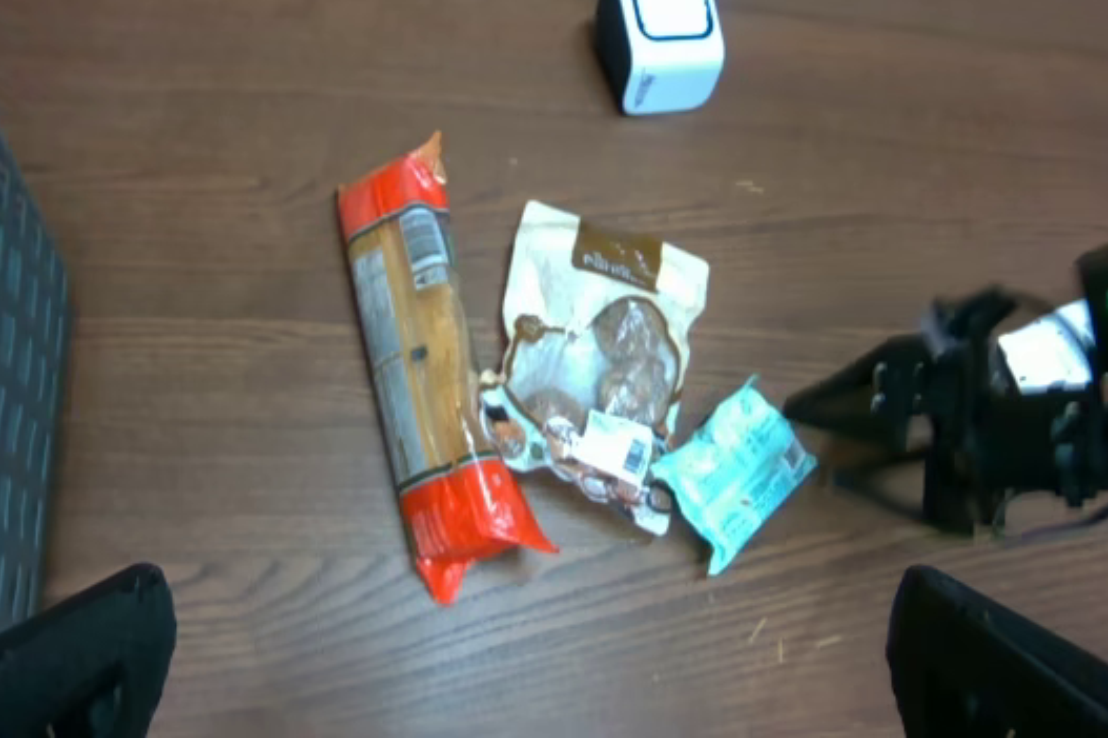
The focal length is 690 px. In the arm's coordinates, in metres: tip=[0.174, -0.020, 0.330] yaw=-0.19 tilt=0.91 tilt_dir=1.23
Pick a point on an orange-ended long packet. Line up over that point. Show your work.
Orange-ended long packet: pixel (463, 503)
Going straight down, the gripper lands at: (400, 660)
Error right in the image ≈ 0.026 m
Error up in the image ≈ 0.082 m
Image right, in the arm's axes = (cos(yaw), sin(yaw)) = (cos(-0.19), sin(-0.19)) = (0.982, -0.189)
Image up, in the arm's axes = (-sin(yaw), cos(yaw)) = (0.189, 0.982)
Move = error right · image right + error up · image up = 0.026 · (0.982, -0.189) + 0.082 · (0.189, 0.982) = (0.041, 0.076) m
Goal = tip + move = (0.174, -0.020) + (0.041, 0.076) = (0.215, 0.056) m
Distance to move = √(0.041² + 0.076²) = 0.086 m
Lined up already (within 0.02 m)? 0.086 ≥ 0.02, so no
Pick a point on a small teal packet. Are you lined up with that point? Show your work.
Small teal packet: pixel (734, 472)
Going straight down, the gripper lands at: (400, 660)
Error right in the image ≈ 0.210 m
Error up in the image ≈ 0.119 m
Image right, in the arm's axes = (cos(yaw), sin(yaw)) = (cos(-0.19), sin(-0.19)) = (0.982, -0.189)
Image up, in the arm's axes = (-sin(yaw), cos(yaw)) = (0.189, 0.982)
Move = error right · image right + error up · image up = 0.210 · (0.982, -0.189) + 0.119 · (0.189, 0.982) = (0.229, 0.077) m
Goal = tip + move = (0.174, -0.020) + (0.229, 0.077) = (0.403, 0.057) m
Distance to move = √(0.229² + 0.077²) = 0.242 m
Lined up (within 0.02 m)? 0.242 ≥ 0.02, so no
